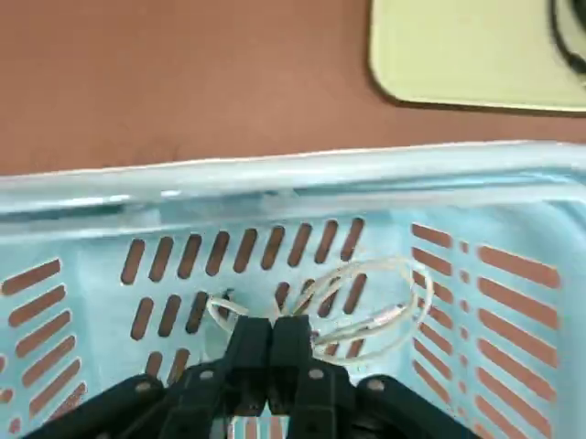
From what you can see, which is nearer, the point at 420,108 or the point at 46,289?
the point at 46,289

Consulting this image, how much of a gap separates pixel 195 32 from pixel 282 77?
70 mm

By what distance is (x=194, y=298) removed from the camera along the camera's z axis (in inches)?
11.28

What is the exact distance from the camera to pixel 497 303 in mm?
197

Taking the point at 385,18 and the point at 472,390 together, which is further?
the point at 385,18

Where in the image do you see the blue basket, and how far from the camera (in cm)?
(302,179), 10.2 cm

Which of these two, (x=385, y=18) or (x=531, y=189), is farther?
(x=385, y=18)

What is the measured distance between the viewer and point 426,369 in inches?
11.26

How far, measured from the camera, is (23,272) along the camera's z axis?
21.5 centimetres

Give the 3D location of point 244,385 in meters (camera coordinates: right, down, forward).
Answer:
(-0.016, 0.051, 0.111)

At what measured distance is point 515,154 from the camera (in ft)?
0.35

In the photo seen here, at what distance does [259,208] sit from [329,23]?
21.7cm

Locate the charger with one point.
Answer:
[388, 315]

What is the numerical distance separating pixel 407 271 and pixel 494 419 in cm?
11.5

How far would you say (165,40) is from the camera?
0.25m

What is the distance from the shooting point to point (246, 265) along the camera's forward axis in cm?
28.7

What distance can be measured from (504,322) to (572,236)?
76mm

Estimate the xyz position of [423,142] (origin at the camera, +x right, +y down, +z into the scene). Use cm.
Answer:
(10.4, -6.6, 28.8)

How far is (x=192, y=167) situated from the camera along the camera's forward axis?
0.334 ft
